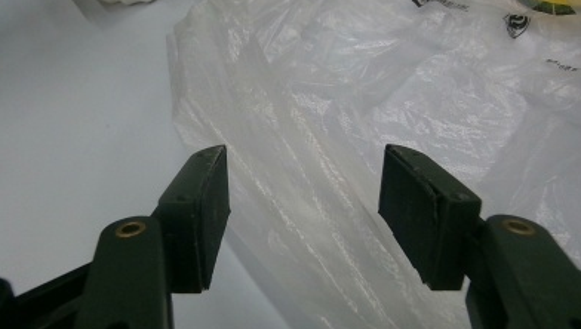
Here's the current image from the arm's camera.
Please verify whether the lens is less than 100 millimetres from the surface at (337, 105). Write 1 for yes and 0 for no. 0
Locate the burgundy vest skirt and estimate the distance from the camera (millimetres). not in frame
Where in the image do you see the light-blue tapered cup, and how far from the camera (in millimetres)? not visible
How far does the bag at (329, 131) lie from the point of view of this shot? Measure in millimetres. 184
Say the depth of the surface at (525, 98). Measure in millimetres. 170
